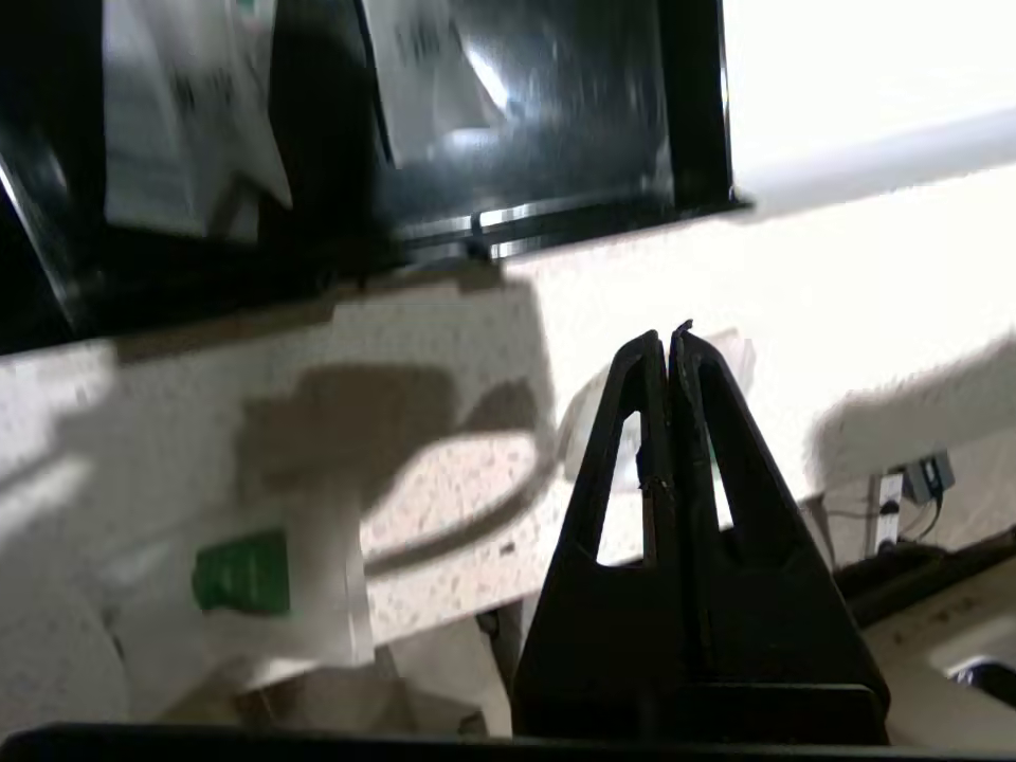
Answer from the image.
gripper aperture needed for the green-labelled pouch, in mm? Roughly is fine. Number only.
29
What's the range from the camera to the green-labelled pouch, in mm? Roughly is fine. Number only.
223
